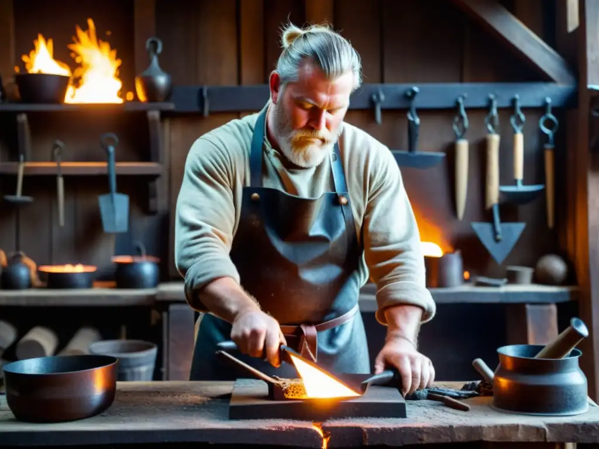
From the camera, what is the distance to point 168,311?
3.70 m

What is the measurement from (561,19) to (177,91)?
7.72 ft

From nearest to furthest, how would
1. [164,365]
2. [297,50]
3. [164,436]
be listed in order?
[164,436]
[297,50]
[164,365]

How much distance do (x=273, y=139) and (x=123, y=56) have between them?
2.14 m

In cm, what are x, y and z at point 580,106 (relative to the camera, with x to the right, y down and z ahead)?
(164, -69, 392)

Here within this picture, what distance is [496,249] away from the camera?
400 centimetres

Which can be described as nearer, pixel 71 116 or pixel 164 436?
pixel 164 436

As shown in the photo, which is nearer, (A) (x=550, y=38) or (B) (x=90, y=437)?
(B) (x=90, y=437)

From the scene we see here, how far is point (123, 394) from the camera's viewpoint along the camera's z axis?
1992 millimetres

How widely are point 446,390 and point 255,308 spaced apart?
0.60m

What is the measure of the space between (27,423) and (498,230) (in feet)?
9.83

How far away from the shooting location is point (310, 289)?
2443 mm

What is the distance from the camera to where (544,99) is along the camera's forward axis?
4008 millimetres

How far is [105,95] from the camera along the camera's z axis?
4070 mm

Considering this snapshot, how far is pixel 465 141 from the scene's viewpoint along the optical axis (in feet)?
13.2

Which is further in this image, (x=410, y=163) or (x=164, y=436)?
(x=410, y=163)

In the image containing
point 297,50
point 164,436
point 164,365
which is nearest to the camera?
point 164,436

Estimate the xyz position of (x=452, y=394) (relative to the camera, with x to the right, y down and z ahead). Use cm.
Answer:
(44, 49, 192)

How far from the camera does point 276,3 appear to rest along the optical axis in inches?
165

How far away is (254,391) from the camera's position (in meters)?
1.85

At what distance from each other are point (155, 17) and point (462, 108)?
6.40ft

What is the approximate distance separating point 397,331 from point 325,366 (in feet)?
1.62

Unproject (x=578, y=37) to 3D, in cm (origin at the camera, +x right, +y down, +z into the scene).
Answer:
(160, -107, 386)
